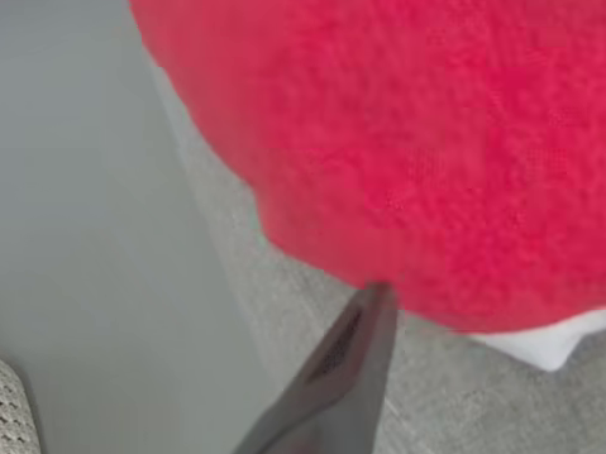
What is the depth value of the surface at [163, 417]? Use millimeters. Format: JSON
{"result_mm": 454}

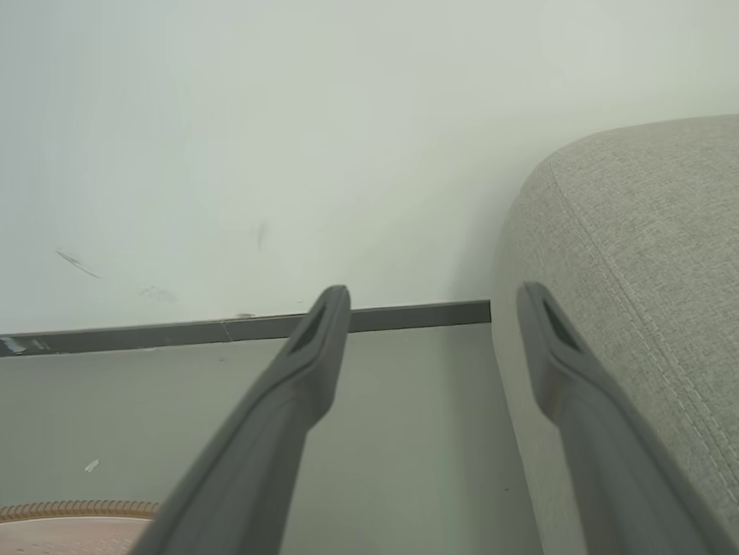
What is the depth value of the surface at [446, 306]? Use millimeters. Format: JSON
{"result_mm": 602}

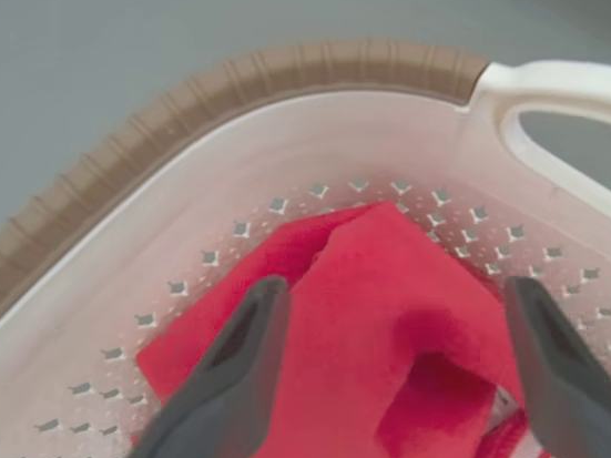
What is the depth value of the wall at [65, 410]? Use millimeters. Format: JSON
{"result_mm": 163}

